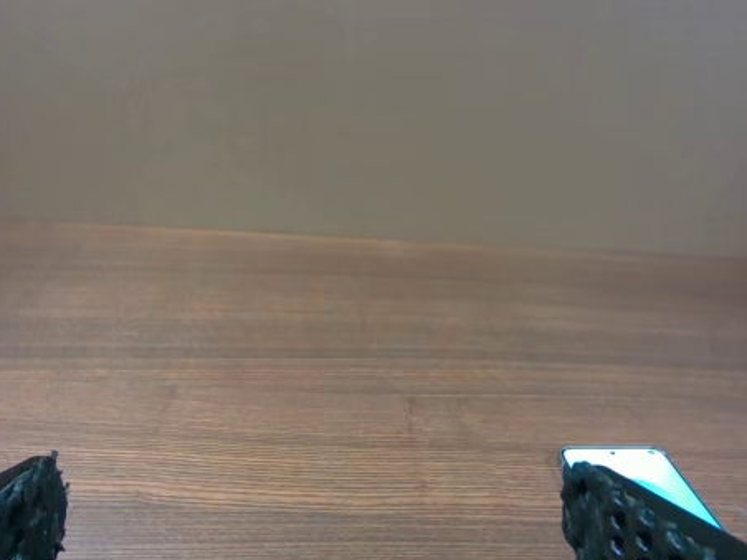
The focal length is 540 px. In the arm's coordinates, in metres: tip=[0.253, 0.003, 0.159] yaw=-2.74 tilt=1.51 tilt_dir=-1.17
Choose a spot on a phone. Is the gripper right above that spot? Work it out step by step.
Phone: pixel (642, 463)
Spot straight below the gripper: below the picture
Offset right in the picture ≈ 0.211 m
Offset up in the picture ≈ 0.174 m
Picture right, in the arm's axes = (cos(yaw), sin(yaw)) = (cos(-2.74), sin(-2.74)) = (-0.920, -0.391)
Picture up, in the arm's axes = (-sin(yaw), cos(yaw)) = (0.391, -0.920)
Move = offset right × picture right + offset up × picture up = 0.211 × (-0.920, -0.391) + 0.174 × (0.391, -0.920) = (-0.126, -0.243) m
New position = tip + move = (0.253, 0.003) + (-0.126, -0.243) = (0.127, -0.240) m
Distance to move = √((-0.126)² + (-0.243)²) = 0.274 m
Lined up (within 0.02 m)? 0.274 ≥ 0.02, so no
